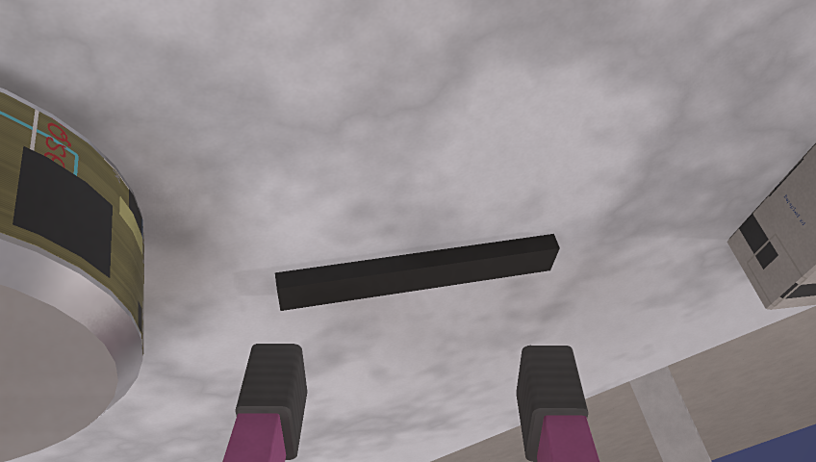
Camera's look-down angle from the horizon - 34 deg
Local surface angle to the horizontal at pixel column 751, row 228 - 90 deg
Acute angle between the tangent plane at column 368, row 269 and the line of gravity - 0 deg
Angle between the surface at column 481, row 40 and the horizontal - 0 deg
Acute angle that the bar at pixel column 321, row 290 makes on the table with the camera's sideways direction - 4 deg
